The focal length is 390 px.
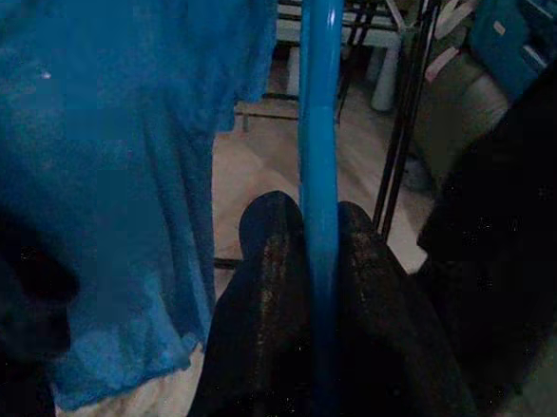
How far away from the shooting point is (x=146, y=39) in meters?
0.270

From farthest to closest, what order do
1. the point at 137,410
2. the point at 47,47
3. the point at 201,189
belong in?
the point at 137,410
the point at 201,189
the point at 47,47

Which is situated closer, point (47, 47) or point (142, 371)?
point (47, 47)

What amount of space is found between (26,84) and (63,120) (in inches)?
1.29

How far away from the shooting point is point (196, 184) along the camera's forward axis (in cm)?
40.2

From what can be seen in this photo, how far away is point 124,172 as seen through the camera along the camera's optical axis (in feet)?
1.080

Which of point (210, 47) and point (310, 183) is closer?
point (310, 183)

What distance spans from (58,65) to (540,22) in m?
0.798

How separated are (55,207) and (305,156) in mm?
305

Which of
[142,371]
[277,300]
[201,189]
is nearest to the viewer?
[277,300]

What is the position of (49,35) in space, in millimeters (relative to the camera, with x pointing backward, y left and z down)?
(-240, 143, -108)

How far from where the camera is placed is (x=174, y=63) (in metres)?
0.295

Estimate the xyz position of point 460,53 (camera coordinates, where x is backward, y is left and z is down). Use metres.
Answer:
(-0.961, -0.458, -0.390)

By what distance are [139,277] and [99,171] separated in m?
0.143

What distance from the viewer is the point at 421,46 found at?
69.4 centimetres

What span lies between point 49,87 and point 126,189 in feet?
0.349

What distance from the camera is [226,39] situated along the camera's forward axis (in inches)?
12.07

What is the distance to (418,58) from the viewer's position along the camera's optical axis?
70.4cm

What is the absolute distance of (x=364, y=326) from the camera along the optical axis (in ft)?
0.194

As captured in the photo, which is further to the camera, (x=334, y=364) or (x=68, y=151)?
(x=68, y=151)

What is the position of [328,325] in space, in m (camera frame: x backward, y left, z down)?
(-0.069, -0.009, 0.021)

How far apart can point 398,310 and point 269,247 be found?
0.024 metres

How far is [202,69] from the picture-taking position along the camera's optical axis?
317 mm
